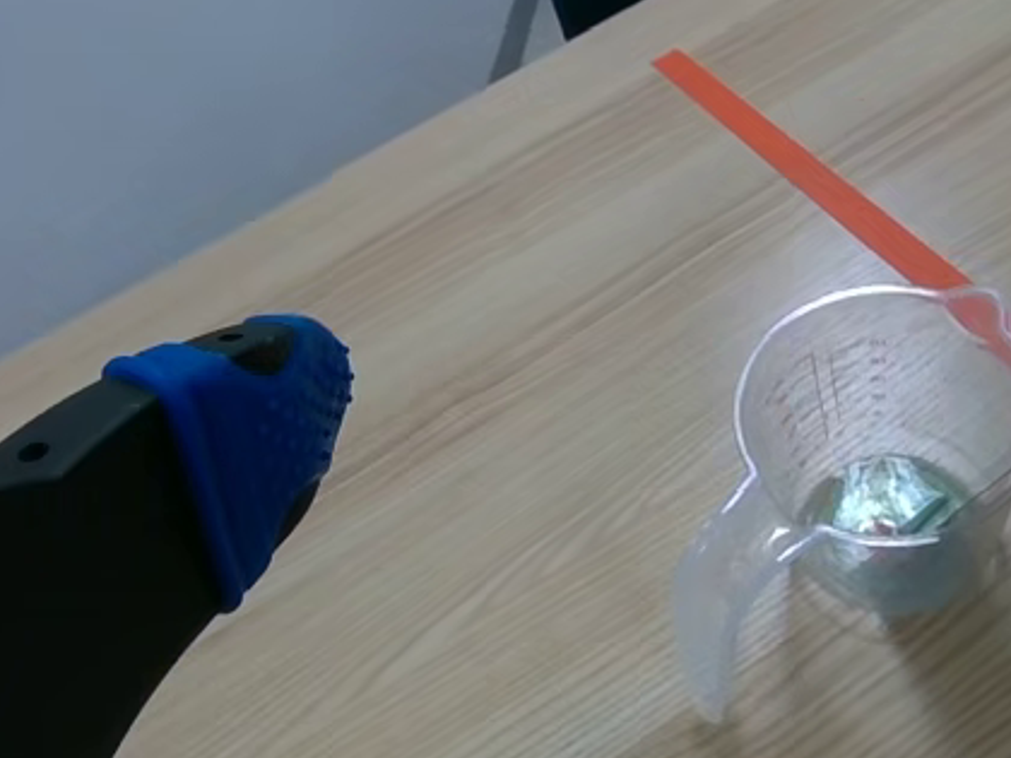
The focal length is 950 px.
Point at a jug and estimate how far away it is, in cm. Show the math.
Pixel: (899, 417)
Opposite edges: (765, 334), (906, 614)
Apparent size = sqrt((906 - 765)^2 + (614 - 334)^2) = 313 px
True size ≈ 10.9 cm
Distance from the camera = focal length * true size / apparent size = 950 * 10.9 / 313 = 33.1 cm
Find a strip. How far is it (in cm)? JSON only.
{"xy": [894, 244], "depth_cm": 44.4}
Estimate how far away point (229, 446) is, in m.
0.091
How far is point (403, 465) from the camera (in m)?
0.432
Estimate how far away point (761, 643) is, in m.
0.342
